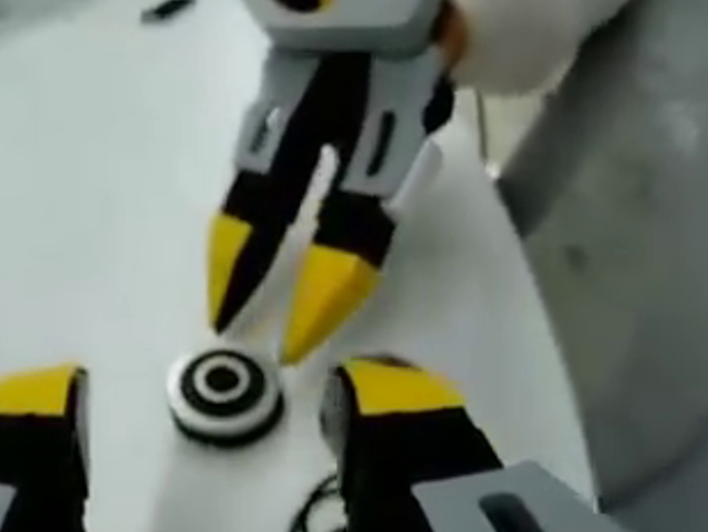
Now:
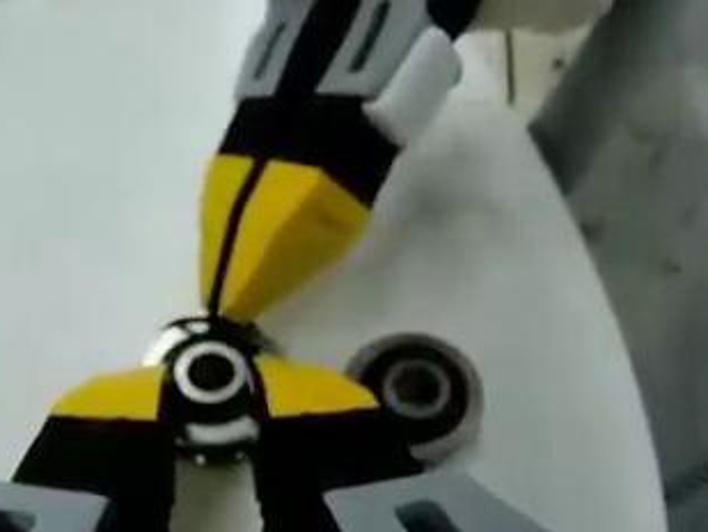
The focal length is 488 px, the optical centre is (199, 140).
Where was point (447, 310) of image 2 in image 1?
[411, 338]
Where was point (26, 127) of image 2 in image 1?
[49, 172]
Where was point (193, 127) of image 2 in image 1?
[199, 178]
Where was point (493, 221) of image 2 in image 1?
[456, 264]
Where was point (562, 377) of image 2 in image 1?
[507, 394]
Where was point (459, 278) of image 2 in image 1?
[422, 312]
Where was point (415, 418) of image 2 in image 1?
hidden
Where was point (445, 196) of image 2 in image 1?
[416, 242]
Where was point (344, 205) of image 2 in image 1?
moved
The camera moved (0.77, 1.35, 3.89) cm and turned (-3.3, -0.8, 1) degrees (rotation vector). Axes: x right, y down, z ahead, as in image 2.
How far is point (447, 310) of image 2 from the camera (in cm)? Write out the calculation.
Same point in image 1: (411, 338)
Lens distortion: too large to triangulate
Estimated depth ≈ 15.0 cm
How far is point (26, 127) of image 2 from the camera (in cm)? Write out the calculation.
Same point in image 1: (49, 172)
Lens distortion: too large to triangulate
Estimated depth ≈ 28.1 cm
